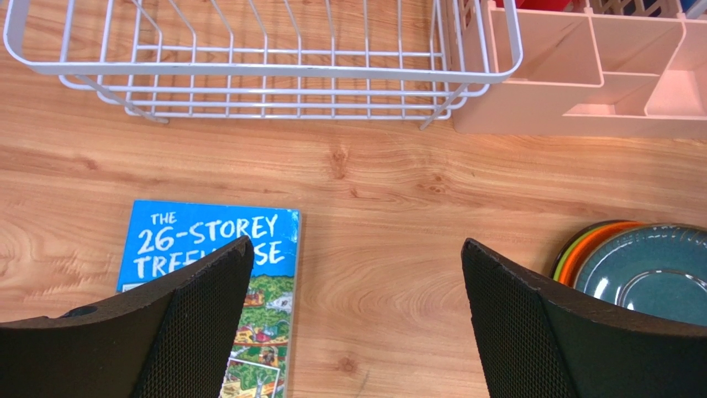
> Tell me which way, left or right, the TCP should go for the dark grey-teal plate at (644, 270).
Right
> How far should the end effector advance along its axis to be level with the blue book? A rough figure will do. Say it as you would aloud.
Seven centimetres
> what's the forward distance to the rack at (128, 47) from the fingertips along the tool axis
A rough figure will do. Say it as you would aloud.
Twenty-four centimetres
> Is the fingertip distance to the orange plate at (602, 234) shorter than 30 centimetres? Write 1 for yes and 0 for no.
1
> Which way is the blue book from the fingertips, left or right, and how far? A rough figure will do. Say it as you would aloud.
Left: fourteen centimetres
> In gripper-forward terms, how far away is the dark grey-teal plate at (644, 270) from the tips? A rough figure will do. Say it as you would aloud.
Six centimetres
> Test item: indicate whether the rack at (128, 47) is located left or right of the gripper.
Left
